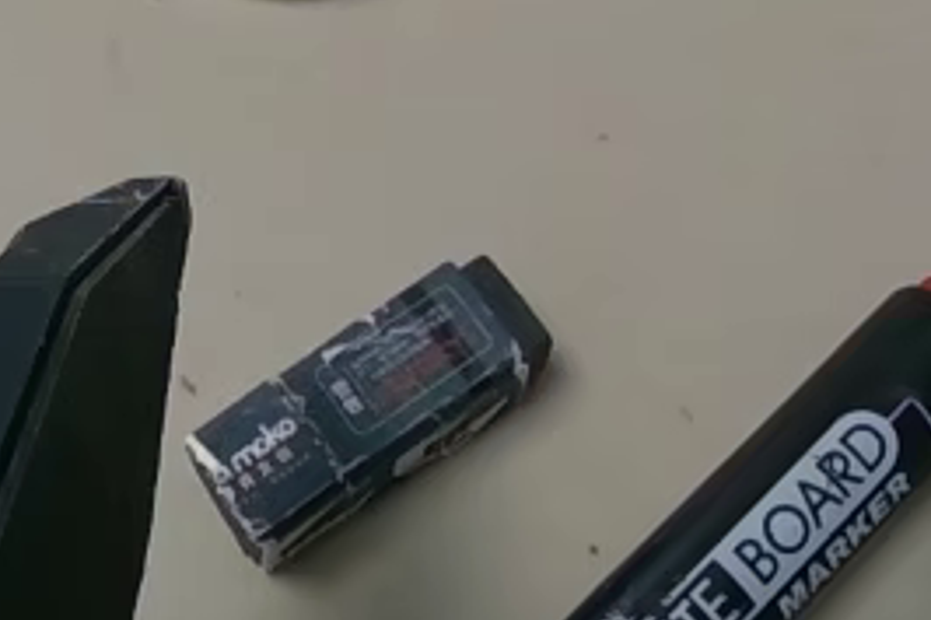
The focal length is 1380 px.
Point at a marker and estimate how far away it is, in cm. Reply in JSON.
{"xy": [743, 562], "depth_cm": 15.2}
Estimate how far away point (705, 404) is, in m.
0.172
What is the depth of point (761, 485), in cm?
15.7
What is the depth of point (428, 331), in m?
0.163
